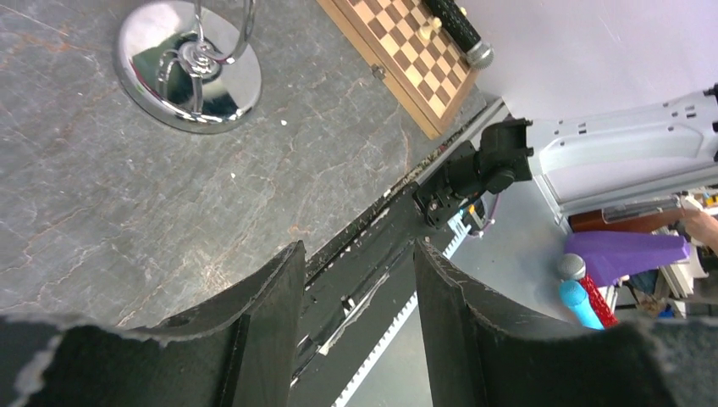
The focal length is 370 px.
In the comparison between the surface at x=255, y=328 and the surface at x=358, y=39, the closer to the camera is the surface at x=255, y=328.
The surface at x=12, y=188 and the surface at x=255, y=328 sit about 32.7cm from each other.
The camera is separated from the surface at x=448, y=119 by 62.1cm.
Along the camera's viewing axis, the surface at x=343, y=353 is 41.8cm out.
